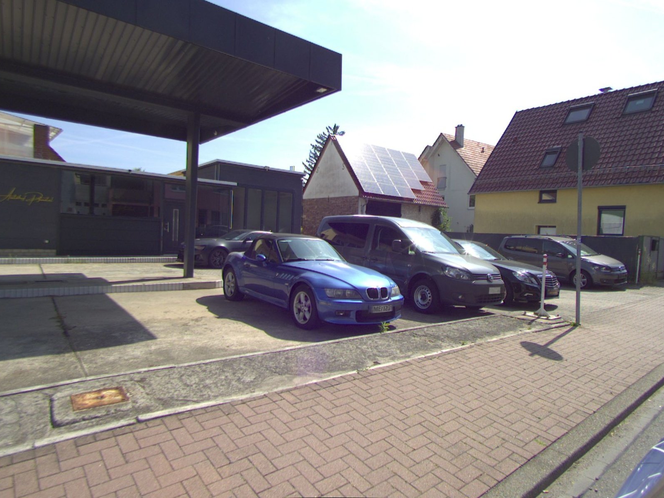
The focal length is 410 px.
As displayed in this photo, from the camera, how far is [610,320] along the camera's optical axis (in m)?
7.72

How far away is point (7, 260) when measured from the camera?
11.9 m

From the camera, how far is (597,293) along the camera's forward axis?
460 inches

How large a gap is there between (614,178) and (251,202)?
16024 mm

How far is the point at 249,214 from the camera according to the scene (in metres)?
19.0

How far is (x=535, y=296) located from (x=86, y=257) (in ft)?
42.5

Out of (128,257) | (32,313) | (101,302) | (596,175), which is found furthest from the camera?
(596,175)

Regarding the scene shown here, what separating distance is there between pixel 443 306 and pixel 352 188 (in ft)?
61.8

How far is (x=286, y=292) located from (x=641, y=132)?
2051 cm

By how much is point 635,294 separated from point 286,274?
36.0ft

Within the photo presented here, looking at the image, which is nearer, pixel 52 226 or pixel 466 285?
pixel 466 285

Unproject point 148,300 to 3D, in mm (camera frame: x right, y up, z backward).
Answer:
(-3237, -878, -7292)

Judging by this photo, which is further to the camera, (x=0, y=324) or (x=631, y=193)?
(x=631, y=193)

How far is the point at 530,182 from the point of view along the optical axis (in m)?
20.1

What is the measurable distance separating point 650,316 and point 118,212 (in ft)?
59.3

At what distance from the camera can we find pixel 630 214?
17133mm

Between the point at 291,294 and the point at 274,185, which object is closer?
the point at 291,294

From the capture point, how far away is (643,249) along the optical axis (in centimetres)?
1412

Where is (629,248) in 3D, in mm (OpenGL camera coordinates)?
(10636, 29, -14665)

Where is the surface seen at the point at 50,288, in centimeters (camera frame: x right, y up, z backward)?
(-500, -68, -736)

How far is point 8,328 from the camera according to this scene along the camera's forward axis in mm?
5073

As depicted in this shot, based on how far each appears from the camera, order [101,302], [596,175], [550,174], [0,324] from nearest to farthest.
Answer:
[0,324] → [101,302] → [596,175] → [550,174]

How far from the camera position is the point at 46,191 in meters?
15.7
